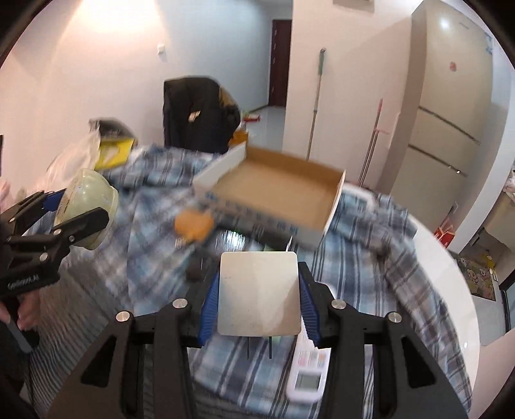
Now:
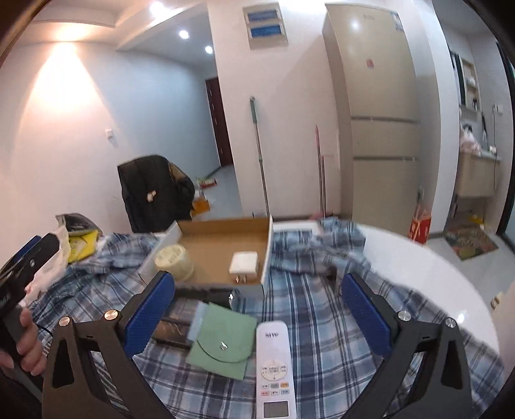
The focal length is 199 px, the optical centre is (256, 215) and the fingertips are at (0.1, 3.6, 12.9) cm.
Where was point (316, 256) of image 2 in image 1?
[375, 230]
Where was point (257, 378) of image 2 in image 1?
[297, 342]
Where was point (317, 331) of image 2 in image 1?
[358, 305]
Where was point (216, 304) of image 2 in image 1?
[271, 247]
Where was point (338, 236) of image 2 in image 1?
[395, 218]
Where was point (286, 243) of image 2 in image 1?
[344, 205]
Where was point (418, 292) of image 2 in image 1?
[445, 304]
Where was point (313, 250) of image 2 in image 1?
[373, 223]
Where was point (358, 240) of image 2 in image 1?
[410, 229]
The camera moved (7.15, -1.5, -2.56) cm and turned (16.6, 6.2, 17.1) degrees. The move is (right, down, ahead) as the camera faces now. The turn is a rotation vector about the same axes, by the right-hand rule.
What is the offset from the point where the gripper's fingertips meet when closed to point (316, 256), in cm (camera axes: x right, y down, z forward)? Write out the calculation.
Match in image 1: (375, 230)
Lens distortion: too large to triangulate
Depth by eye ≈ 31.1 cm
Right of the camera ≈ 9.9 cm
Down from the camera ≈ 6.7 cm
From the fingertips = (right, down, depth) - fingertips = (9.9, 6.7, 31.1) - (0.1, 3.6, 12.9) = (9.8, 3.1, 18.2) cm
Between the fingers? no
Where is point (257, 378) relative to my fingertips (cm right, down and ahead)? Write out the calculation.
Match in image 1: (297, 342)
Lens distortion: too large to triangulate
Depth by eye ≈ 16.3 cm
Right of the camera ≈ 0.1 cm
Down from the camera ≈ 17.9 cm
From the fingertips = (right, down, depth) - fingertips = (0.1, 17.9, 16.3) - (0.1, 3.6, 12.9) = (0.0, 14.3, 3.4) cm
Between the fingers? no
